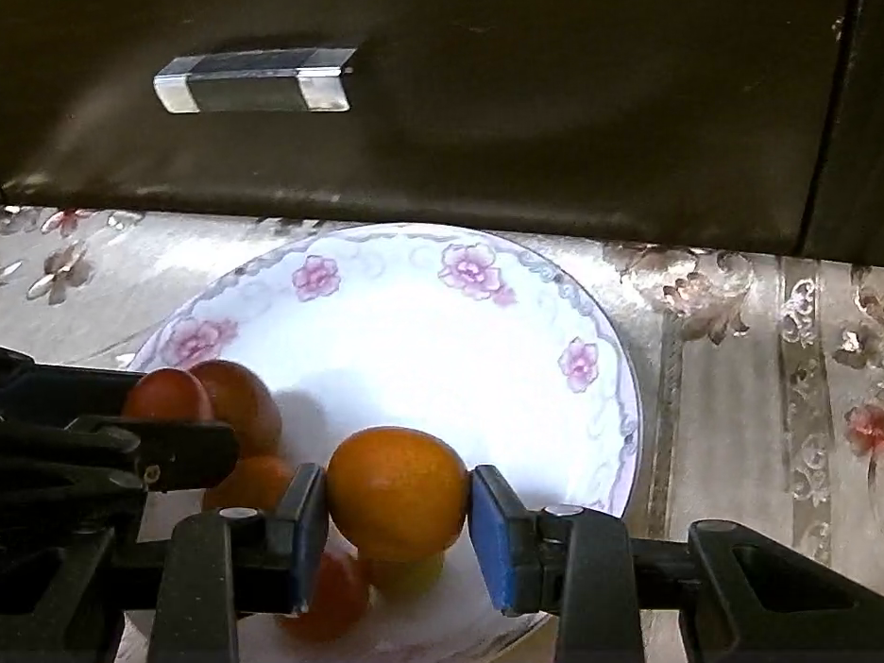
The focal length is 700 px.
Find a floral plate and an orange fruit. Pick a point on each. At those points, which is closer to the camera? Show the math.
Floral plate: at (463, 338), depth ≈ 25.3 cm
Orange fruit: at (399, 487), depth ≈ 12.8 cm
Compare the depths: 12.8 < 25.3
Closer to the camera: orange fruit
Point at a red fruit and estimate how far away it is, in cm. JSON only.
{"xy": [169, 394], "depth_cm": 18.1}
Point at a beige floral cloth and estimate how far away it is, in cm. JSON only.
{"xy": [809, 398], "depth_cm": 21.6}
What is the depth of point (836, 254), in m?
0.242
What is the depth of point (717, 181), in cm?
24.3
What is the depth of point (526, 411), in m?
0.227
